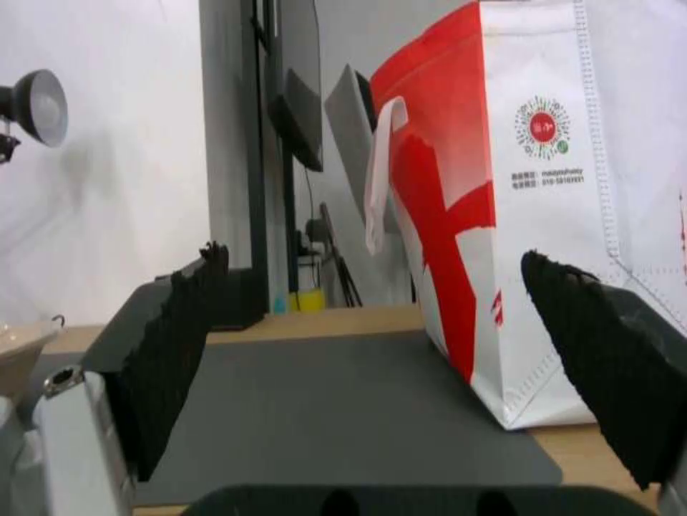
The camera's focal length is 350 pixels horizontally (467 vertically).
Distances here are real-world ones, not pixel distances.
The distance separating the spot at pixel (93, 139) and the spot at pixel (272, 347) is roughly 703 mm.
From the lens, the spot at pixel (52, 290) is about 901 mm away.
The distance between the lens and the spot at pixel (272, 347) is 585 mm.
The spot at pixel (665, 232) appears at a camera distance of 272 mm.
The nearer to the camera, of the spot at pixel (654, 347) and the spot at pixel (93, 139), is the spot at pixel (654, 347).
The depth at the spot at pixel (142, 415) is 75 mm.
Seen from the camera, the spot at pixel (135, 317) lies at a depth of 82 mm.
